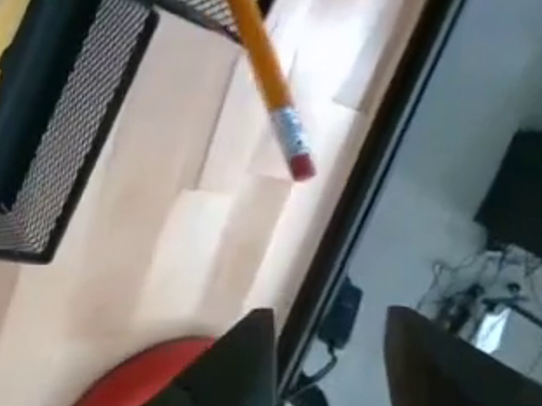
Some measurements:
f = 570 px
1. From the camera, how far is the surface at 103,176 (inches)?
10.9 inches
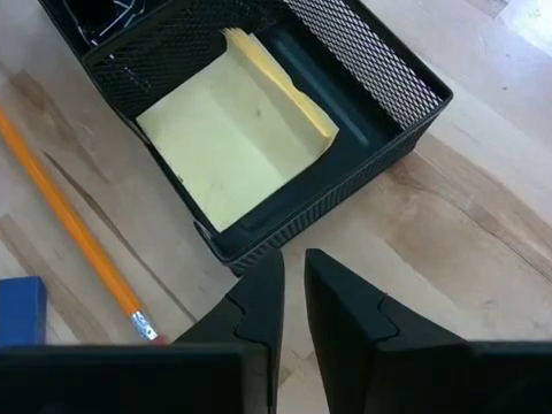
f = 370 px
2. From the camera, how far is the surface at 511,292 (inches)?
6.5 inches
